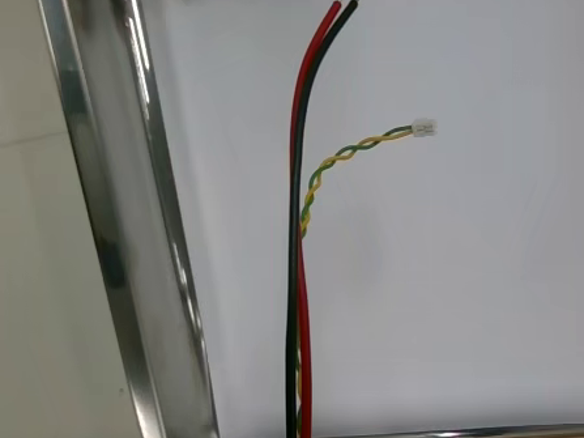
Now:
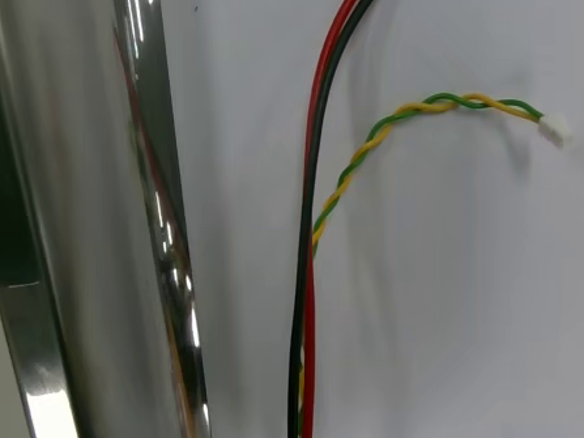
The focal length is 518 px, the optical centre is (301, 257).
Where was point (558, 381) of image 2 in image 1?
[373, 248]
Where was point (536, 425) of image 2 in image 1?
[366, 276]
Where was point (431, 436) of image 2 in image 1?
[313, 288]
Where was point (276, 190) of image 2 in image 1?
[216, 161]
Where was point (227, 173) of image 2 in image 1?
[192, 155]
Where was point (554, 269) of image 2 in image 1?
[358, 187]
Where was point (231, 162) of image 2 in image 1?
[193, 149]
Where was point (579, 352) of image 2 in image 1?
[380, 231]
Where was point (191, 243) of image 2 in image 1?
[177, 193]
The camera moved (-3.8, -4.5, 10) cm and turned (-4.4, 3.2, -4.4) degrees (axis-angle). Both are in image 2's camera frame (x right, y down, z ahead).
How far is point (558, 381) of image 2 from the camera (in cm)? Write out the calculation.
In image 1: (373, 248)
Lens distortion: small
Without the rotation = (373, 248) rotated by (4.4, -3.2, 4.4) degrees = (346, 213)
Parallax in x = 346 - 558 = -212 px
Pixels from centre = 346 - 301 = 45 px
Depth = (focal length * move right - pixels from centre * move ahead) / parallax = (518 * (-3.8) - 45 * 10) / (-212) = (-1968.4 - 450) / (-212) = -2418.4 / (-212) = 11.4 cm
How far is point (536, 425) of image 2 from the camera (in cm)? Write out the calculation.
In image 1: (366, 276)
Lens distortion: small
Without the rotation = (366, 276) rotated by (4.4, -3.2, 4.4) degrees = (337, 240)
Parallax in x = 337 - 536 = -199 px
Pixels from centre = 337 - 301 = 36 px
Depth = (focal length * move right - pixels from centre * move ahead) / parallax = (518 * (-3.8) - 36 * 10) / (-199) = (-1968.4 - 360) / (-199) = -2328.4 / (-199) = 11.7 cm
